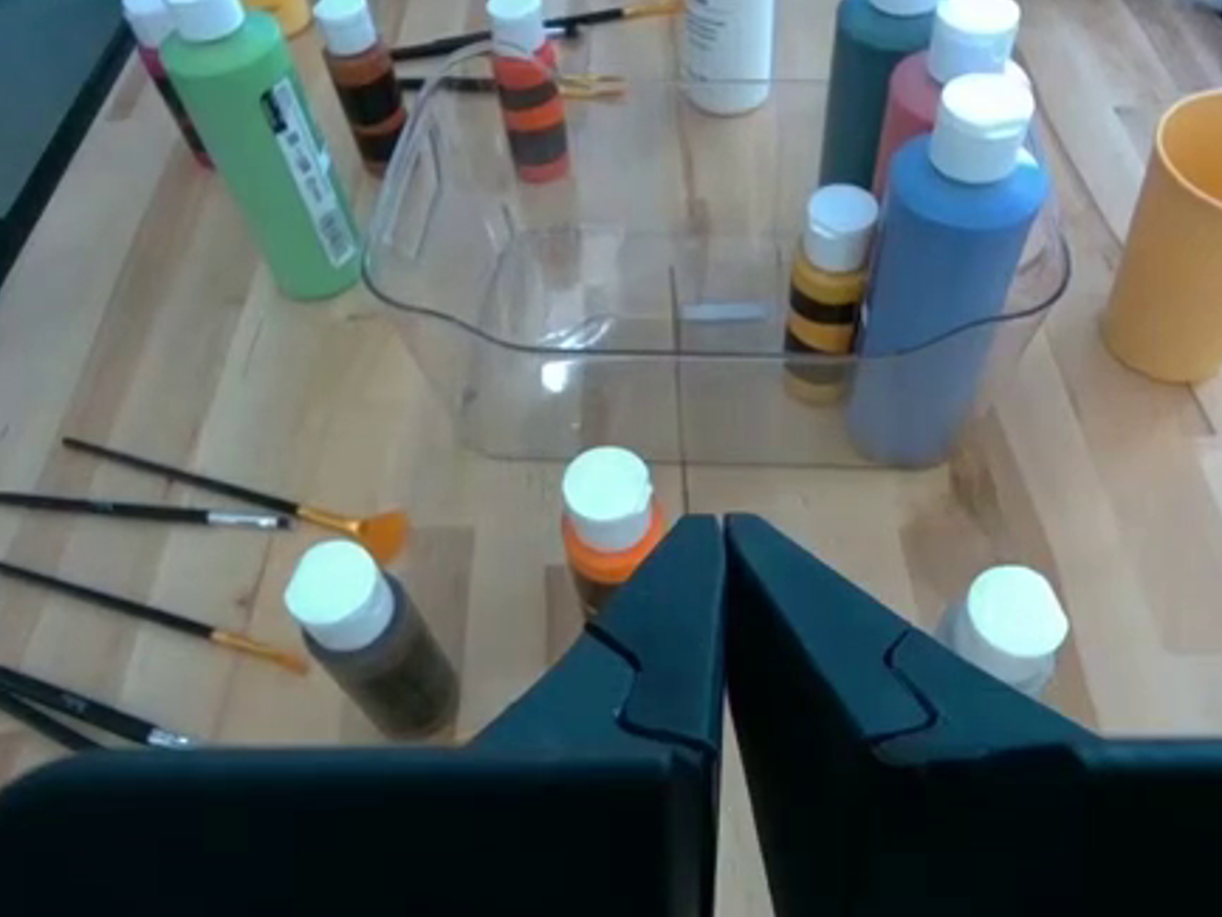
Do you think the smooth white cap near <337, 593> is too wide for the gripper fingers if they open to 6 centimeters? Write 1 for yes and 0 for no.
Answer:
0
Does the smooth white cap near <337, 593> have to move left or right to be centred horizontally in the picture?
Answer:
Right.
